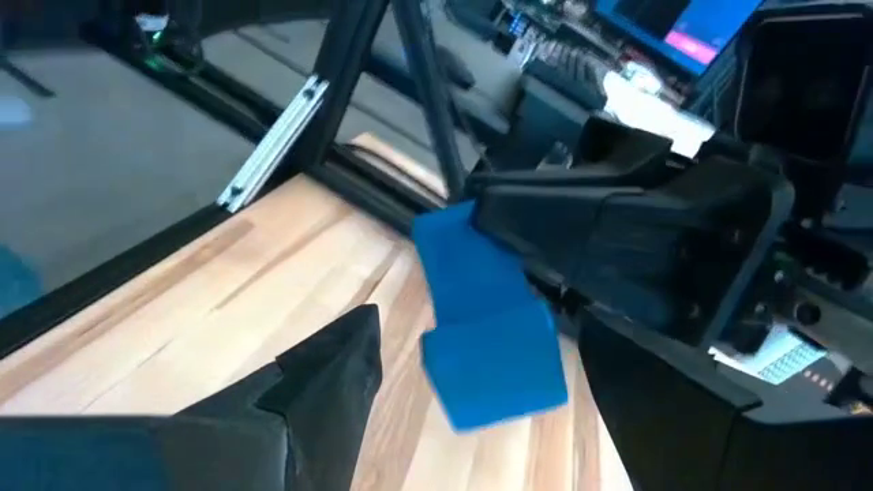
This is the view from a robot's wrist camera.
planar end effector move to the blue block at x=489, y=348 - 0 mm to the right, 5 mm down
